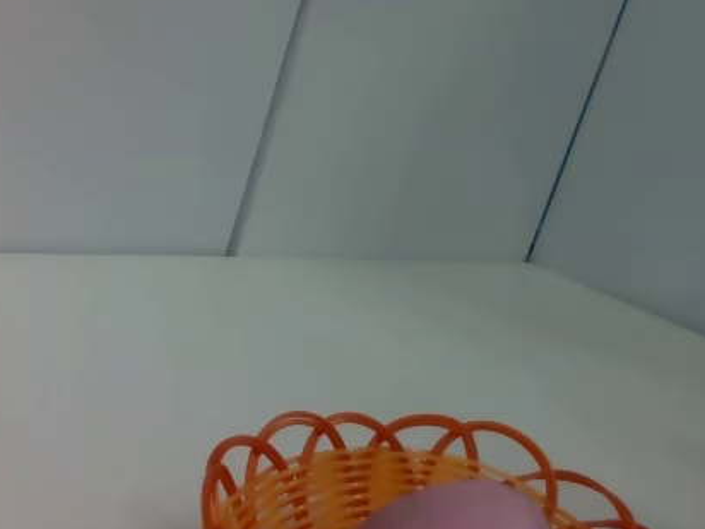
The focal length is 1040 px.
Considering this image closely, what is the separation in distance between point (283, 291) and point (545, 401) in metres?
0.159

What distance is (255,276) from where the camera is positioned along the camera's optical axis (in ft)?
2.039

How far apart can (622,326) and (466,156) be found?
174 mm

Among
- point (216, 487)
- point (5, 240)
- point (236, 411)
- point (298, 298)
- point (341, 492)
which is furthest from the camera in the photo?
point (298, 298)

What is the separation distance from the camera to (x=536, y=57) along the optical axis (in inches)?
31.43

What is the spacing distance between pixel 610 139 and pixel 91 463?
0.639 m

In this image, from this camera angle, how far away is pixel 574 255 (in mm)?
911

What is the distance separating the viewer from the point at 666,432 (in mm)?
587

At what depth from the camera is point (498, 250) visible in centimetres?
88.0

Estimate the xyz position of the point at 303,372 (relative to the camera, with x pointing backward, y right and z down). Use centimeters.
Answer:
(-49.5, -2.3, 5.1)

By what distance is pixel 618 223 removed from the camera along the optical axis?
887 mm

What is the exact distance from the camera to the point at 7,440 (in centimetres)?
34.8

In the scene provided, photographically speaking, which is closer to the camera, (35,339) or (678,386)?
(35,339)

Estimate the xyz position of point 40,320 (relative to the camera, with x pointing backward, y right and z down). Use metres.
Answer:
(-0.452, -0.137, 0.025)

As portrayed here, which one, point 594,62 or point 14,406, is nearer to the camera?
point 14,406

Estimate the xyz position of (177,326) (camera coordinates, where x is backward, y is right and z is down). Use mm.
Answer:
(-499, -84, 30)

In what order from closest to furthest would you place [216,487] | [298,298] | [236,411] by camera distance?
[216,487] → [236,411] → [298,298]

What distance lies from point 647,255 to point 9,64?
0.572 metres

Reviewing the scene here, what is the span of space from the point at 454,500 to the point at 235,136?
365 mm

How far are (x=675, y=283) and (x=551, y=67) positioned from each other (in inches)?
8.03

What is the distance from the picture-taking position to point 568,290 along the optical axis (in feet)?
2.856

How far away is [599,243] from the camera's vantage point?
898 millimetres

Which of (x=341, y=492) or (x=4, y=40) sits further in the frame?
(x=4, y=40)
